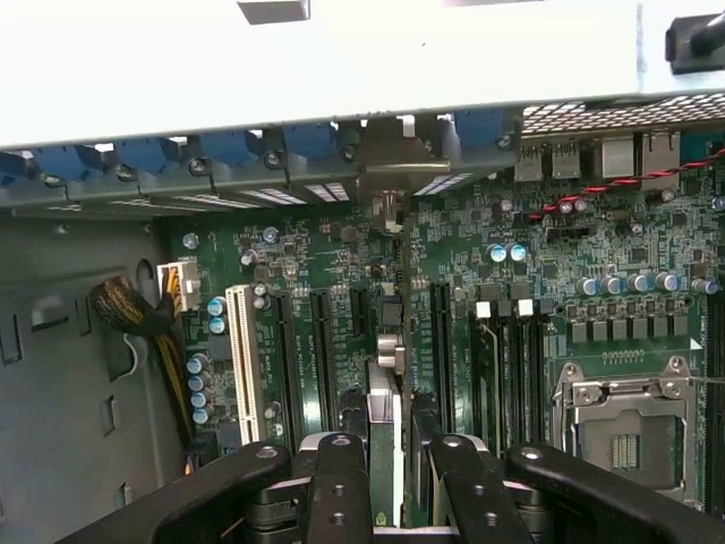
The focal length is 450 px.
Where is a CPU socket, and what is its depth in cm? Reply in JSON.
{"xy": [630, 425], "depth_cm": 23.3}
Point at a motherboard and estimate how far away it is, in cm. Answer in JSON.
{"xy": [489, 317], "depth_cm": 22.1}
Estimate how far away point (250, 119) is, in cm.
7.7
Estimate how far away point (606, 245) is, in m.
0.23
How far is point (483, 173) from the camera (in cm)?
13.6
